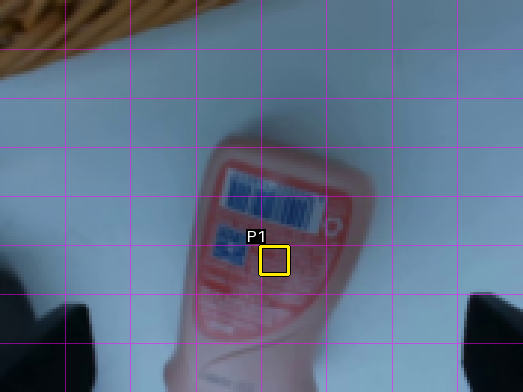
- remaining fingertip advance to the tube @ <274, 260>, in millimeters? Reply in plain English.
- The tube @ <274, 260>: 38 mm.
